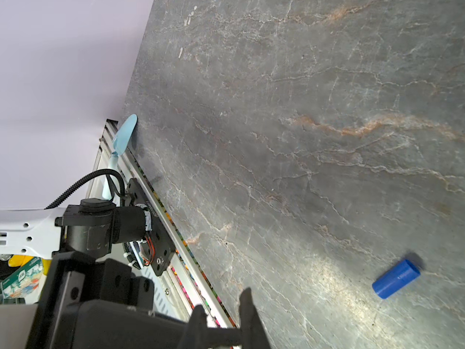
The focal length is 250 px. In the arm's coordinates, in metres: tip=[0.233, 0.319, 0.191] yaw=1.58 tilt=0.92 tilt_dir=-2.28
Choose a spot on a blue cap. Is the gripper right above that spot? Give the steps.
Blue cap: at (404, 272)
Where the gripper would land: (358, 250)
Gap right in the image ≈ 0.034 m
Gap up in the image ≈ -0.010 m
Image right, in the arm's axes = (cos(yaw), sin(yaw)) = (cos(1.58), sin(1.58)) = (-0.009, 1.000)
Image up, in the arm's axes = (-sin(yaw), cos(yaw)) = (-1.000, -0.009)
Move = gap right × image right + gap up × image up = 0.034 × (-0.009, 1.000) + (-0.010) × (-1.000, -0.009) = (0.010, 0.034) m
Target = tip + move = (0.233, 0.319) + (0.010, 0.034) = (0.243, 0.353) m
Length of the move = √(0.010² + 0.034²) = 0.035 m
Lined up (within 0.02 m)? 0.035 ≥ 0.02, so no
